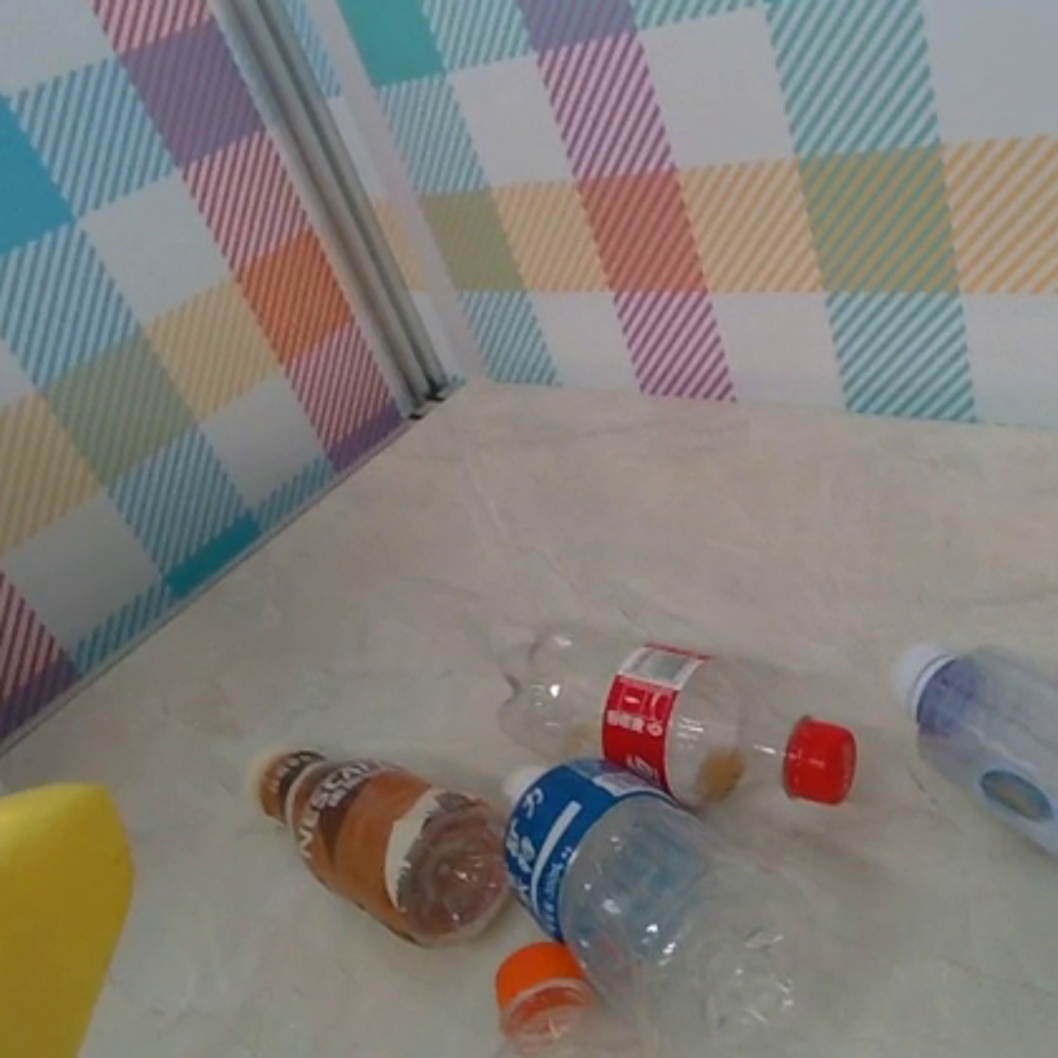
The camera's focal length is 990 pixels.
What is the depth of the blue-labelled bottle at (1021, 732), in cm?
36.3
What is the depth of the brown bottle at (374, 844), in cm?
37.0
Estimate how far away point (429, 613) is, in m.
0.597
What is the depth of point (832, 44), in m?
0.527
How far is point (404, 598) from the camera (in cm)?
62.2
